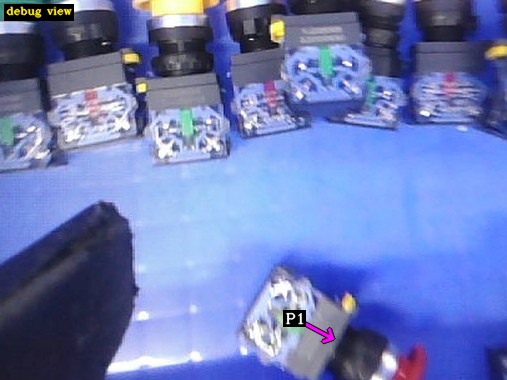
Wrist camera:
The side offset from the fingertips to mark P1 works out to 0.2cm to the right.
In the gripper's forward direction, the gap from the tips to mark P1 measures 11.2cm.
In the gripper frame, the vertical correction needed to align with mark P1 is 11.1cm down.
